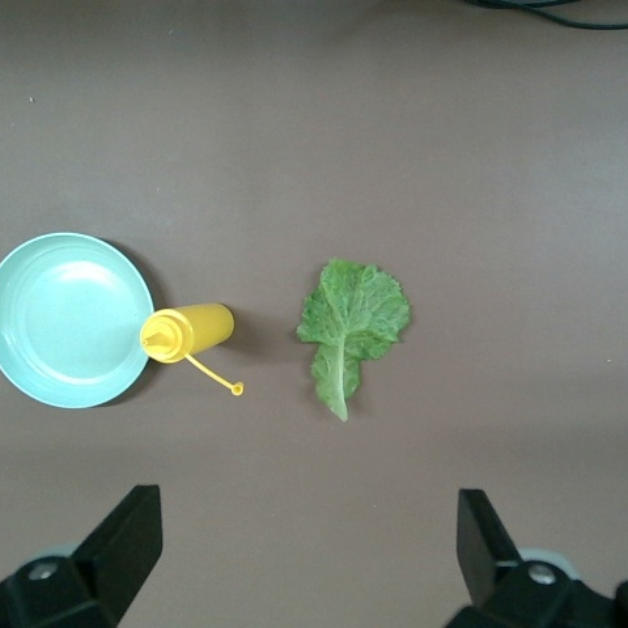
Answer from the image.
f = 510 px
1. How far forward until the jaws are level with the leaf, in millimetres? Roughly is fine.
approx. 394 mm
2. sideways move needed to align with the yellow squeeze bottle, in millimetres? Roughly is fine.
131 mm left
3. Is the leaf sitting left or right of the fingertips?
right
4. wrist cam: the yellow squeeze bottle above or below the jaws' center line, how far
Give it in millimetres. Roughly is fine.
14 mm up
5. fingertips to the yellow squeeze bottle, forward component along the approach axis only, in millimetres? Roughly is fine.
approx. 276 mm
